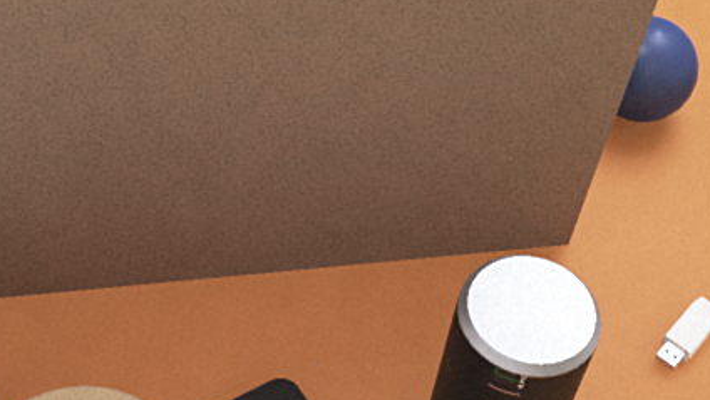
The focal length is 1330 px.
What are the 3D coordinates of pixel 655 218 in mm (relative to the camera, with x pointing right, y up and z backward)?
(181, -11, -796)

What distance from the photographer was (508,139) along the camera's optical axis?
69.0 centimetres

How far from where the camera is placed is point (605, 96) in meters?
0.676

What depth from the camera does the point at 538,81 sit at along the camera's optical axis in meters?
0.658

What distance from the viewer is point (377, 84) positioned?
2.096ft

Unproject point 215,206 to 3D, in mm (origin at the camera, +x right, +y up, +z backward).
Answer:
(-72, -3, -689)

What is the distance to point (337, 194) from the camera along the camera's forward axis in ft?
2.295

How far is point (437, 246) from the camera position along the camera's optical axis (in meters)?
0.753

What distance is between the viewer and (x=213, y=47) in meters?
0.600

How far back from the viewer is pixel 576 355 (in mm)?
581

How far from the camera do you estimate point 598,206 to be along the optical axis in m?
0.797
